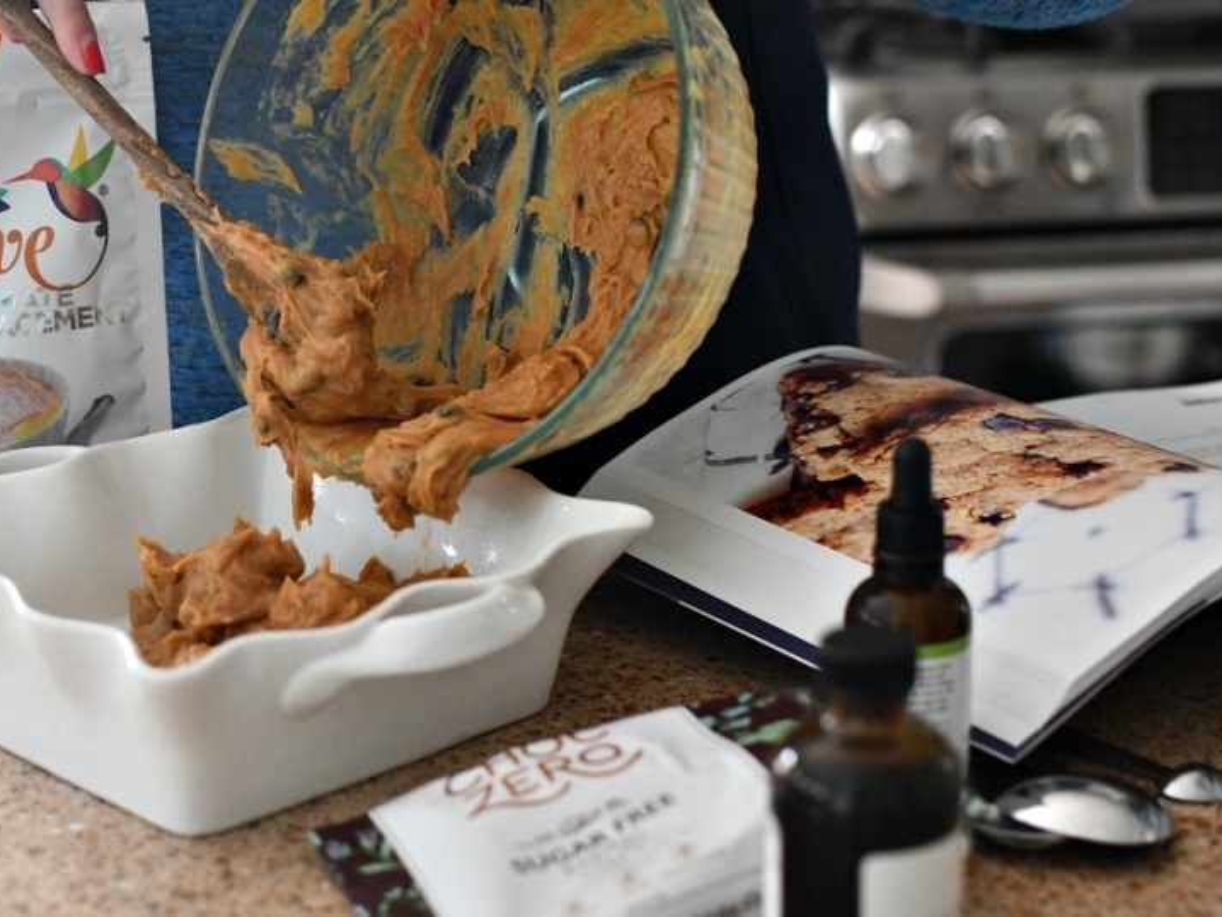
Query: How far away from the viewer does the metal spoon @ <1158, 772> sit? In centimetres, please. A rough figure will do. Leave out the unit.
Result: 89
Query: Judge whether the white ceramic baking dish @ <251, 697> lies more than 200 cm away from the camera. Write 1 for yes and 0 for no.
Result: 0
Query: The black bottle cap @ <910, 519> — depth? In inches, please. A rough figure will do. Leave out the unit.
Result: 32
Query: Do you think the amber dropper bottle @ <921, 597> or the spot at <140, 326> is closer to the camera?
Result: amber dropper bottle @ <921, 597>
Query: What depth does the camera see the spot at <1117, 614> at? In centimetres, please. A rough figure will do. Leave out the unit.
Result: 90
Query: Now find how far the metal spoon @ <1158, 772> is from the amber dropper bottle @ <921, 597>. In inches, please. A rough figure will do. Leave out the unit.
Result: 5
